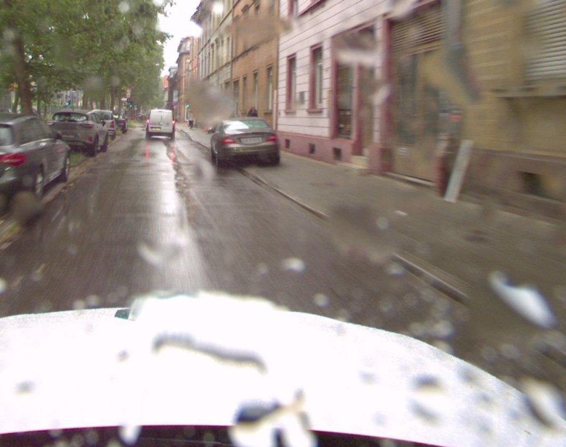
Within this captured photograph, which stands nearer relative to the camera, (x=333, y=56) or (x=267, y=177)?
(x=267, y=177)

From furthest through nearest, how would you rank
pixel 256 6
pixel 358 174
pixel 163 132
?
pixel 163 132 → pixel 256 6 → pixel 358 174

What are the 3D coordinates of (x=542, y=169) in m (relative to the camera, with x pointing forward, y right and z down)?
(7.55, 3.13, -0.76)

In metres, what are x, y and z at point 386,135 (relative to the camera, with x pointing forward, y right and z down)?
(11.96, 2.12, -1.91)

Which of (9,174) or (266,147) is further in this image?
(266,147)

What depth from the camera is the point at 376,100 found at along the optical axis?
12.1 metres

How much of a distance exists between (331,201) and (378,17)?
16.2ft

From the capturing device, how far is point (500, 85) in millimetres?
8009

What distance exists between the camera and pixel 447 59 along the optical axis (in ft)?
30.3

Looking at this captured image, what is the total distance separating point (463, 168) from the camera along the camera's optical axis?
29.8ft

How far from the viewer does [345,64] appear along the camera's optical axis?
47.5ft

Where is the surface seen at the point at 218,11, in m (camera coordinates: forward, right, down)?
(38.21, -4.83, -16.09)

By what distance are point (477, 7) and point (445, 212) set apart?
10.6 ft

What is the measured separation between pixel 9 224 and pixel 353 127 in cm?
911

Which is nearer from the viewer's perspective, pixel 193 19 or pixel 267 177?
pixel 267 177

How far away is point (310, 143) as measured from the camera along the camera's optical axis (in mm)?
16705

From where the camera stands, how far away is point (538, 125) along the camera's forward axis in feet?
25.0

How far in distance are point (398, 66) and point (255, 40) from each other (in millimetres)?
14971

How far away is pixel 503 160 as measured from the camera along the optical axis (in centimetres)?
824

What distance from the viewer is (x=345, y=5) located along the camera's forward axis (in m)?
13.5

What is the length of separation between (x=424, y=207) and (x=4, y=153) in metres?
6.24

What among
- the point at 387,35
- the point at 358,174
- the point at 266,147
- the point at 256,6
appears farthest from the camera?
the point at 256,6

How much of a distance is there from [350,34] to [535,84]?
664cm
